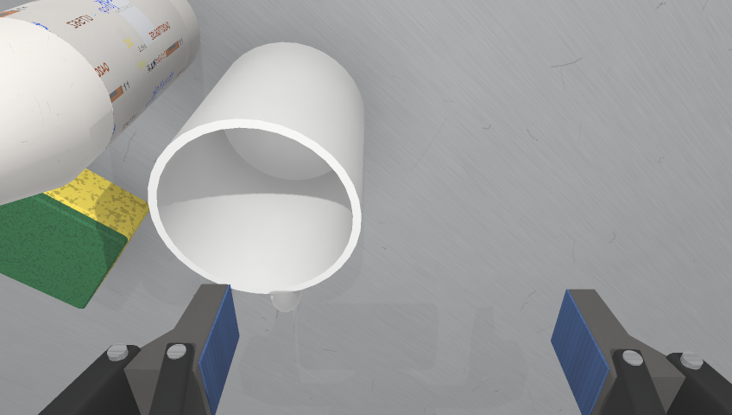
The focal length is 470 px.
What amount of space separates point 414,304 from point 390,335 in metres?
0.034

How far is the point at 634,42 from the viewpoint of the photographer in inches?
8.56

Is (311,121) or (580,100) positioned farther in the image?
(580,100)

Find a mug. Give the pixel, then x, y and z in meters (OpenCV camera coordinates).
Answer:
(266,180), at (-0.052, -0.014, 0.249)

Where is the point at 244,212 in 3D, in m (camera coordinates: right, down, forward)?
(-0.056, 0.002, 0.221)

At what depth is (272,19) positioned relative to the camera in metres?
0.214

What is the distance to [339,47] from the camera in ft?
0.722

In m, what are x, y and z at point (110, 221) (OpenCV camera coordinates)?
(-0.130, 0.007, 0.243)

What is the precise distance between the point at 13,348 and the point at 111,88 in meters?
0.300

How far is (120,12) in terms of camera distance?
0.163 meters

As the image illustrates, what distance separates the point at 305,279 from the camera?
18.6cm

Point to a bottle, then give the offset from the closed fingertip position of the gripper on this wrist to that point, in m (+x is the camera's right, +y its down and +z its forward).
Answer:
[81, 81], offset (-0.089, -0.069, -0.021)

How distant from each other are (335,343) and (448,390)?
0.100 meters

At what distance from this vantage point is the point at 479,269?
0.295 metres

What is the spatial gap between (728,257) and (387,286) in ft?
0.679

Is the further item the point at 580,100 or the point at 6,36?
the point at 580,100

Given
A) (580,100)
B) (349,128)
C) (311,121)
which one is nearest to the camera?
(311,121)

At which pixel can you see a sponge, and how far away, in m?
(68,236), 0.237 m

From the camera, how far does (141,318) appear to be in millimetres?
324

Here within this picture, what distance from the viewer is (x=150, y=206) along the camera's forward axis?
166 mm
